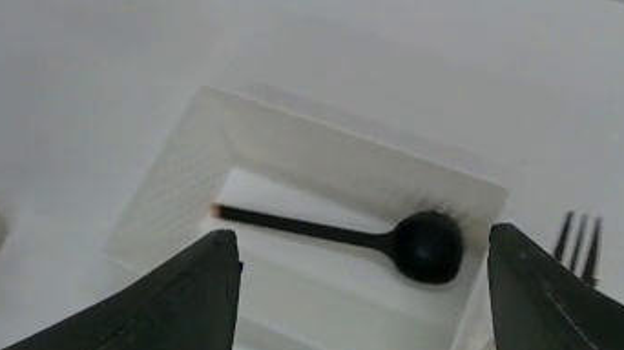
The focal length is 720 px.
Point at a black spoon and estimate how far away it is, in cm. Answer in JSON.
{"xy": [424, 245], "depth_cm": 44.8}
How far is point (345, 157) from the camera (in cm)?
44.8
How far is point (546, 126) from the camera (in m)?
0.522
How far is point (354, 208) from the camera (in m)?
0.492
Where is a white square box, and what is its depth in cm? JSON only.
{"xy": [331, 308], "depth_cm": 46.3}
